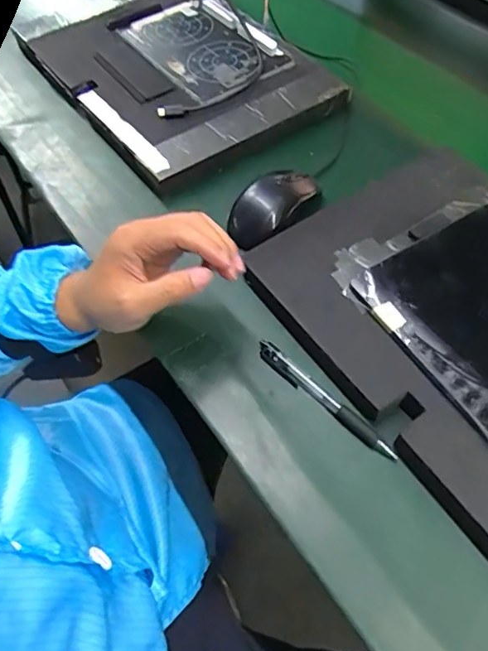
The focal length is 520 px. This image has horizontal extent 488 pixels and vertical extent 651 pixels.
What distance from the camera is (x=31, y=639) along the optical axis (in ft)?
0.963

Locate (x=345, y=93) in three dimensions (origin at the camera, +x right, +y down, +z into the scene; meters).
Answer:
(0.117, -0.266, 0.583)

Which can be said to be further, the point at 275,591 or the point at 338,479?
the point at 275,591

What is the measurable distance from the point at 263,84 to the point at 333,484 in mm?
449

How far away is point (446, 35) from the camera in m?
0.761

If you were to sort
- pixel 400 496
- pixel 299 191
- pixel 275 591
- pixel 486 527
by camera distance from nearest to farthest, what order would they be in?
1. pixel 486 527
2. pixel 400 496
3. pixel 299 191
4. pixel 275 591

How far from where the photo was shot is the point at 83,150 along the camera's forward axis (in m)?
0.585

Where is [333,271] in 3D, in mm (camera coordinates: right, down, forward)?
(78, -47, 448)

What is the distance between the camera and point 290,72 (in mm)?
589

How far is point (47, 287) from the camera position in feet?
1.374

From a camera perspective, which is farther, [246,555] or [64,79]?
[246,555]

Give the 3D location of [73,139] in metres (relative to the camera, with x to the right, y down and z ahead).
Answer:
(-0.196, -0.214, 0.595)

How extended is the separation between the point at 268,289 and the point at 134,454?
0.254m

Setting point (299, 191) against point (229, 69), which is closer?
point (299, 191)

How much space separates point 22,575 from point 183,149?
41.0 cm

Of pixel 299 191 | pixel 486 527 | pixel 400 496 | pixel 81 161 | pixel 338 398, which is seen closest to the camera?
pixel 486 527

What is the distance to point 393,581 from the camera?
1.117ft

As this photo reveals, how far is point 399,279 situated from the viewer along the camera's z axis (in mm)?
433

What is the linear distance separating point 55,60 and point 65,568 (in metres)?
0.577

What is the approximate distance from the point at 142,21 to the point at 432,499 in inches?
25.38

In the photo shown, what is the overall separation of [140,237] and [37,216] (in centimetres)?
122.2

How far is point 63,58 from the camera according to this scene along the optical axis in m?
0.629

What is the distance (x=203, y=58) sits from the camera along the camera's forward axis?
61.6 cm
